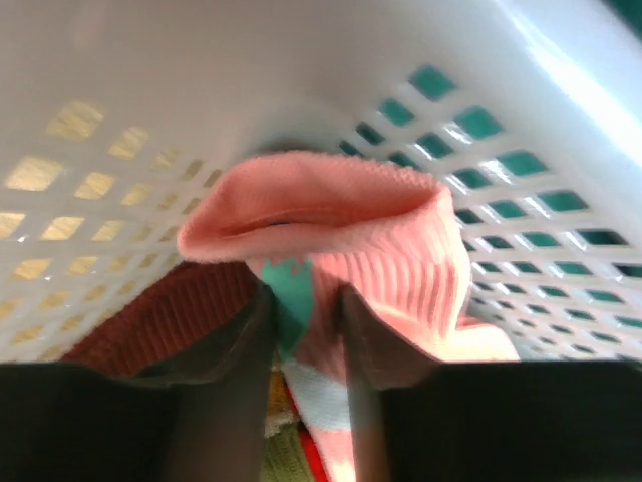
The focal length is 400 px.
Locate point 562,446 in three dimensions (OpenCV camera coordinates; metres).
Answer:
(0.018, 0.015, 0.030)

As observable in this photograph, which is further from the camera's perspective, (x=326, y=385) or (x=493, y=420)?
(x=326, y=385)

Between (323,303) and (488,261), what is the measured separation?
0.240 ft

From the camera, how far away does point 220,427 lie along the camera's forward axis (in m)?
0.07

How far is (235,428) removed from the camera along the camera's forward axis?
7.9 cm

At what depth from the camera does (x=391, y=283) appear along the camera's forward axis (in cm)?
14.3

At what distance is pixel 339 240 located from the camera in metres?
0.14

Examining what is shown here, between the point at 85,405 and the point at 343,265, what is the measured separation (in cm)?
10.5

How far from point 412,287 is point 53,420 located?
0.13m

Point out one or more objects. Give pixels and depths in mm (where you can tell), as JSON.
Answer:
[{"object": "pink sock", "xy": [321, 216], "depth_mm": 148}, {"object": "basket", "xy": [150, 90]}]

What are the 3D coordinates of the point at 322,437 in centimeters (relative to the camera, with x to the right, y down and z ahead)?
(0.0, 7.5, 15.1)

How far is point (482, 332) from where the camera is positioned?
0.18 meters

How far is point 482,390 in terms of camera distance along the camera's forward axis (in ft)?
0.11

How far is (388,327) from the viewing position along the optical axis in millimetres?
101

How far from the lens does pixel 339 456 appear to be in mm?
151

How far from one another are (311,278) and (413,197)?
0.05 m
